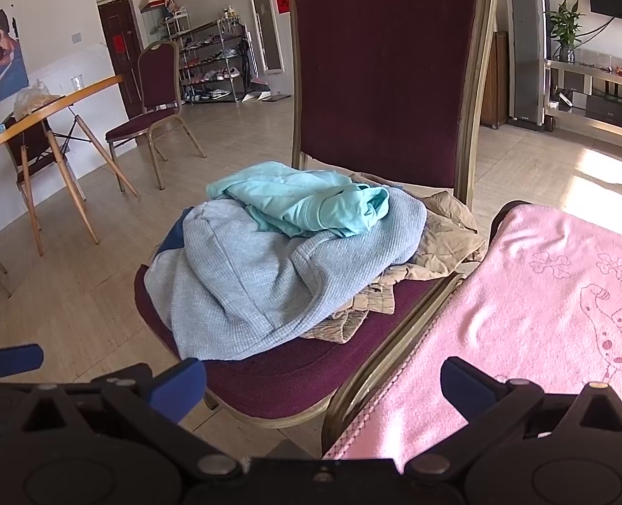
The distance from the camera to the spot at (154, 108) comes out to 2248 mm.
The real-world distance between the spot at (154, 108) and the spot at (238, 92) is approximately 2039 mm.
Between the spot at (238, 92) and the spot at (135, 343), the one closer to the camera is the spot at (135, 343).
